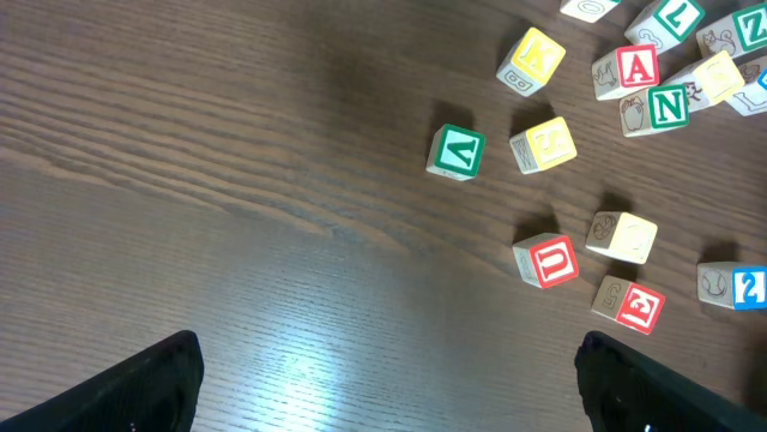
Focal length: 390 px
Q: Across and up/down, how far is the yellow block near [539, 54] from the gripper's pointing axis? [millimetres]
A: 106 mm right and 55 mm up.
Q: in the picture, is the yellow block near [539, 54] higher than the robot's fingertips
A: Yes.
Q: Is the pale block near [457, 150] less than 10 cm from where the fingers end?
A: No.
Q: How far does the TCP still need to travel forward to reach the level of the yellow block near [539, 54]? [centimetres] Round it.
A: Roughly 22 cm.
